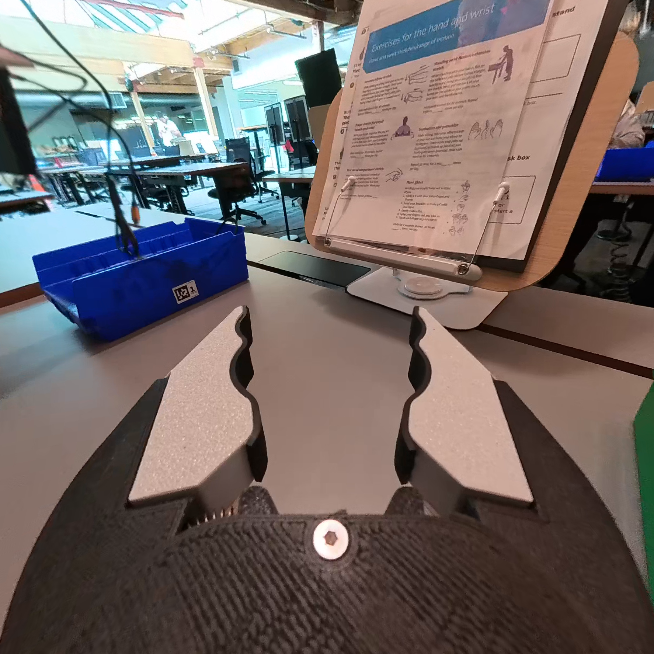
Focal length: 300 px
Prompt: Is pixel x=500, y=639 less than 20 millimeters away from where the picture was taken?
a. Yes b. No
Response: b. No

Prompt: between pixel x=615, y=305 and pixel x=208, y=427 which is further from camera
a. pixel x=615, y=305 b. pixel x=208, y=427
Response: a. pixel x=615, y=305

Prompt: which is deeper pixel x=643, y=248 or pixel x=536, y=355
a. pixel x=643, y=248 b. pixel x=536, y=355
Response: a. pixel x=643, y=248

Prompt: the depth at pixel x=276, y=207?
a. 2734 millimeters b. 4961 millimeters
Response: b. 4961 millimeters

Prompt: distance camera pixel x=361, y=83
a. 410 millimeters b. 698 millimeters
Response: a. 410 millimeters

